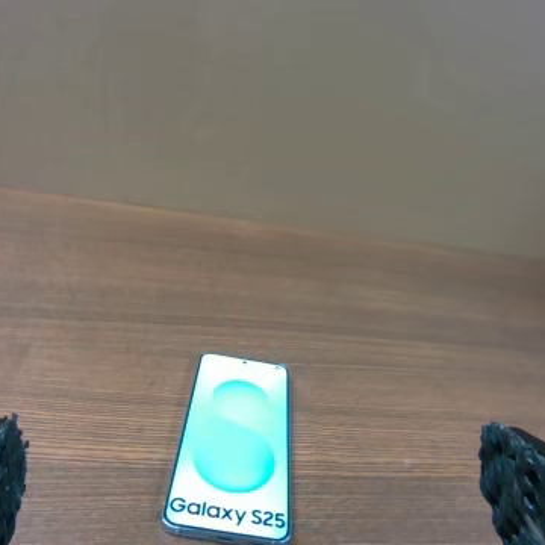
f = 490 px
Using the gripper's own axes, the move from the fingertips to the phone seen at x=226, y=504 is 2.0 cm to the left, 16.2 cm down and 11.7 cm forward.
